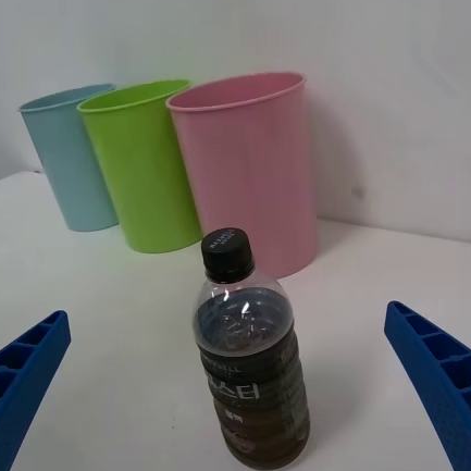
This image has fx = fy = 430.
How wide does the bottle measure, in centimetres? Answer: Around 6.5 cm
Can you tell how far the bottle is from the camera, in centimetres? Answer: Around 26.1 cm
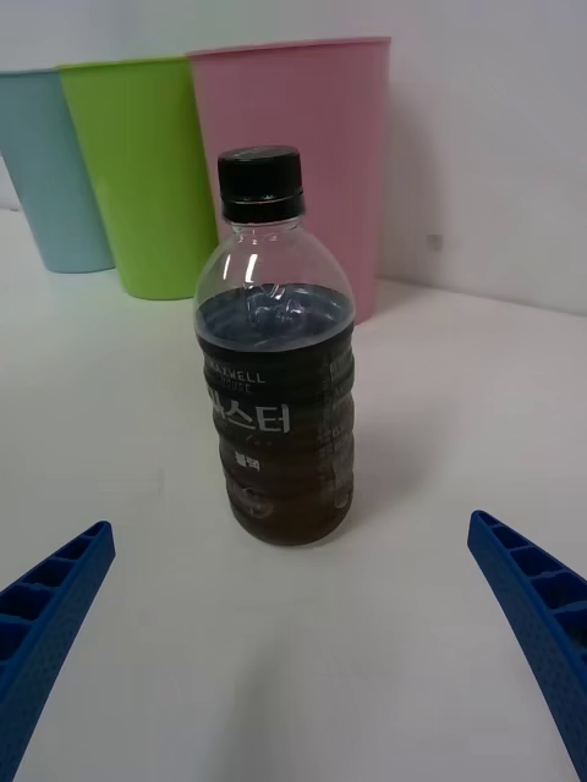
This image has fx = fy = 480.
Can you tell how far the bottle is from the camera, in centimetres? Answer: Around 18.0 cm
